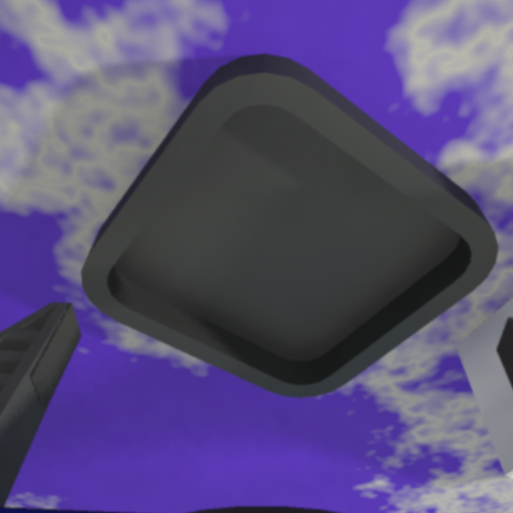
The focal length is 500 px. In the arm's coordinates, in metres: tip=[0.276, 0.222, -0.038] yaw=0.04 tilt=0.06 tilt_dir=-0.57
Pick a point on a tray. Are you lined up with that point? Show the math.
Tray: pixel (285, 234)
Where the gripper would land: (282, 229)
Gap right in the image ≈ 0.001 m
Gap up in the image ≈ -0.002 m
Image right, in the arm's axes = (cos(yaw), sin(yaw)) = (cos(0.04), sin(0.04)) = (0.999, 0.040)
Image up, in the arm's axes = (-sin(yaw), cos(yaw)) = (-0.040, 0.999)
Move = gap right × image right + gap up × image up = 0.001 × (0.999, 0.040) + (-0.002) × (-0.040, 0.999) = (0.001, -0.002) m
New position = tip + move = (0.276, 0.222) + (0.001, -0.002) = (0.277, 0.220) m
Length of the move = √(0.001² + (-0.002)²) = 0.002 m
Lined up (within 0.02 m)? 0.002 < 0.02, so yes
